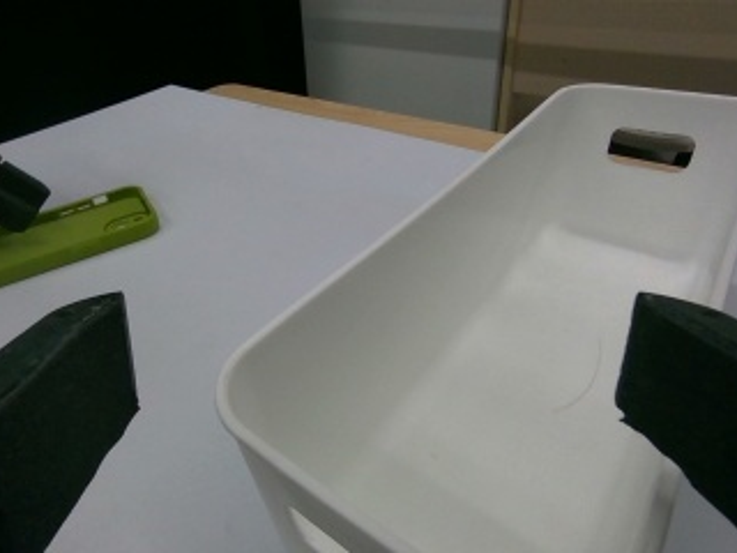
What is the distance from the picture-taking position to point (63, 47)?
3.429ft

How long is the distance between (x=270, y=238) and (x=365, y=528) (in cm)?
27.8

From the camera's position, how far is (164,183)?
43.7 cm

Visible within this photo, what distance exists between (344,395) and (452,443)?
5.9cm

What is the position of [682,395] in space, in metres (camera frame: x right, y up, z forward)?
(0.049, -0.019, 0.082)

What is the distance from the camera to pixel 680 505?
0.193m

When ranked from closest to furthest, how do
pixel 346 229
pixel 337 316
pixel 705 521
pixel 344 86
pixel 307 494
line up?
pixel 307 494 → pixel 337 316 → pixel 705 521 → pixel 346 229 → pixel 344 86

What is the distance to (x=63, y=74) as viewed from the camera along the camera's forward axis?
3.485ft

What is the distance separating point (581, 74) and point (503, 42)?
0.225 m

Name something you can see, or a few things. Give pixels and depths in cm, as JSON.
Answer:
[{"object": "case", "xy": [49, 245], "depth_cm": 35.5}]

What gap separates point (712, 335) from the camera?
0.078 m

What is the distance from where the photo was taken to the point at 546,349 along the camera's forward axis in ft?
0.838

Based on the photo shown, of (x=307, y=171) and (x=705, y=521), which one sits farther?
(x=307, y=171)

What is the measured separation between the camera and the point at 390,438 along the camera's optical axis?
21.6 cm

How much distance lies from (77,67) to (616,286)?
1.224 metres

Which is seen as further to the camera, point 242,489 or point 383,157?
point 383,157

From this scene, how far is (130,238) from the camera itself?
1.162ft

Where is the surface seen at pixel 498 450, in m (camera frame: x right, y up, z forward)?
(0.053, -0.072, 0.211)
